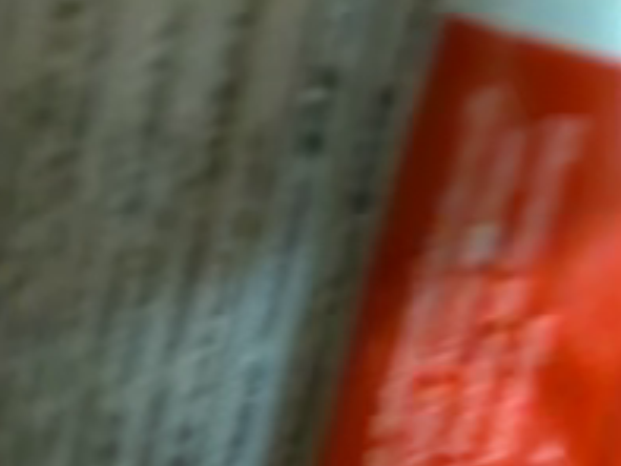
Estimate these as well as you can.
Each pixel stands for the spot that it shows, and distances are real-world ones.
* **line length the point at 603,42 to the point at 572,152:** 5 mm
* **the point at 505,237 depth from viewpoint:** 50 mm
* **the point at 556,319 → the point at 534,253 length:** 4 mm
